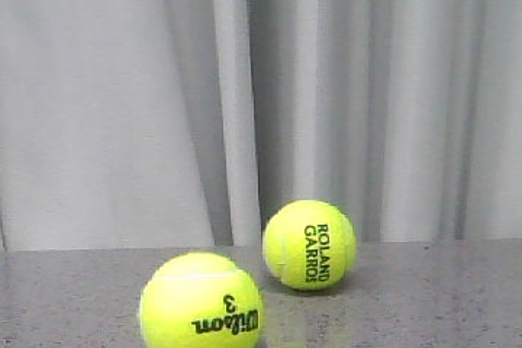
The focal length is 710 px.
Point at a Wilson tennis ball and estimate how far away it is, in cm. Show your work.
Location: (202, 311)
Edge pixels: (138, 314), (263, 314)
Size in pixels = 263 - 138 = 125 px
Physical size ≈ 6.7 cm
Distance from the camera = focal length · physical size / size in pixels = 710 · 6.7 / 125 = 38.1 cm
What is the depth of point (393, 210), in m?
0.663
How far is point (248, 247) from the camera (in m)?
0.666
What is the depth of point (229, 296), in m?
0.371
